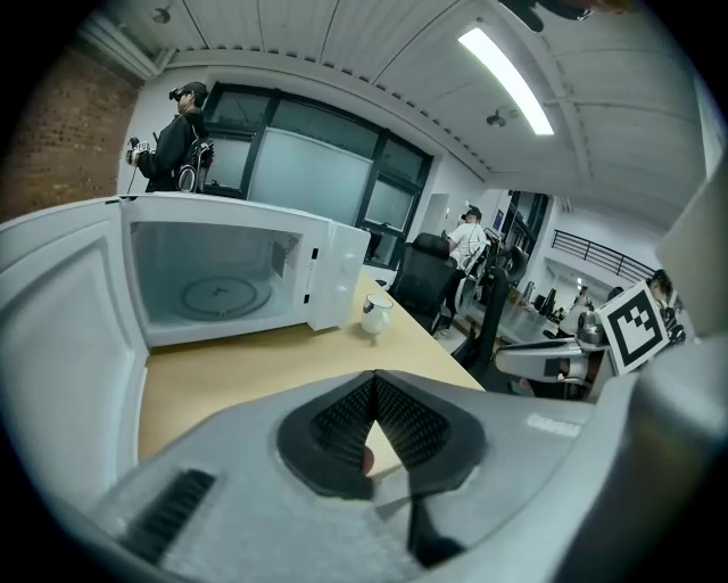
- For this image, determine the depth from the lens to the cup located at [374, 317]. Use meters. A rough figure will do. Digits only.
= 0.44
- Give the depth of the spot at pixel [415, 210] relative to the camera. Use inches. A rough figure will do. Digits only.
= 106
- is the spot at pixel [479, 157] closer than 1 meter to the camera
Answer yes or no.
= No
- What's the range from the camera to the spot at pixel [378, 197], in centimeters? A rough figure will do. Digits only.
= 249
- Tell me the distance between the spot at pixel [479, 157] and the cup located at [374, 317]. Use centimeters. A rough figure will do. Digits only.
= 349
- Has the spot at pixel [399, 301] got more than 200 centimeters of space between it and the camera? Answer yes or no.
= No
